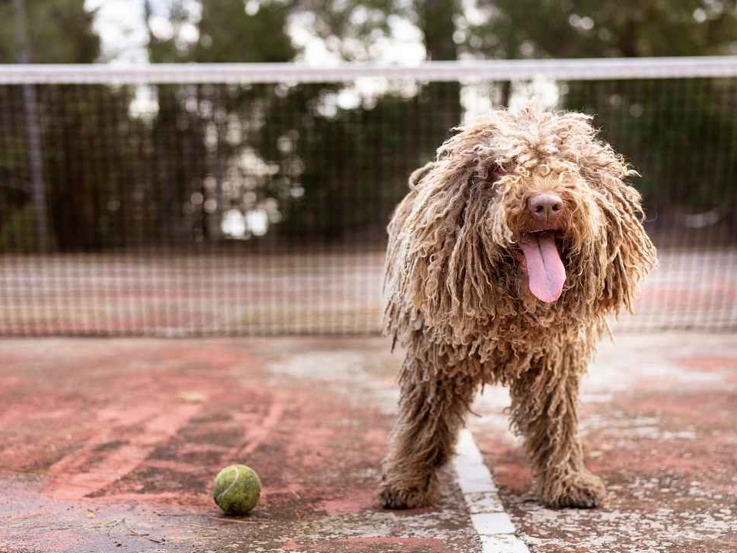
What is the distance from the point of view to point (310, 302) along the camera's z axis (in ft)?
39.4

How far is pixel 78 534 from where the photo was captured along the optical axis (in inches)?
140

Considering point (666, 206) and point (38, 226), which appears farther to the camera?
point (666, 206)

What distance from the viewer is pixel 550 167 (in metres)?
3.49

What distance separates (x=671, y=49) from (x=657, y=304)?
513 inches

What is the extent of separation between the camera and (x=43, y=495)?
13.4 ft

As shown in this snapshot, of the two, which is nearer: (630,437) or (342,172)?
(630,437)

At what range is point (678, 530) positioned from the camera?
3.65 metres

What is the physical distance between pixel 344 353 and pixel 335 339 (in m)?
0.84

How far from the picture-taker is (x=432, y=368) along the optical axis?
3.96 meters

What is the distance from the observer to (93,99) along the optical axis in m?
18.5

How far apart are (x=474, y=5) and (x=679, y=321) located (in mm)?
15215

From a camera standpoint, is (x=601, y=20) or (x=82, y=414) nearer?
(x=82, y=414)

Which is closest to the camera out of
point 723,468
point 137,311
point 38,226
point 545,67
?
point 723,468

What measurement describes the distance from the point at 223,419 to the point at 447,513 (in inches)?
80.8

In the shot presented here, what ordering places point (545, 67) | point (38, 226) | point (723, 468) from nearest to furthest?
point (723, 468), point (545, 67), point (38, 226)

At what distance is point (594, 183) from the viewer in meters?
3.64

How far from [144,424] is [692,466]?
3.05 meters

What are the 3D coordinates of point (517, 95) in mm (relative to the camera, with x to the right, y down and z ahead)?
(2887, -3498, 17885)

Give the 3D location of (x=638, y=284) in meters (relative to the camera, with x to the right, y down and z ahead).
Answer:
(1.09, 0.03, 3.74)

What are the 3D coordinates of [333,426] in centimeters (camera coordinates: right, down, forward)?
(-21, 88, 541)

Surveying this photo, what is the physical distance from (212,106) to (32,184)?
13.8ft

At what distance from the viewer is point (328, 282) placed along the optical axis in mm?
14559
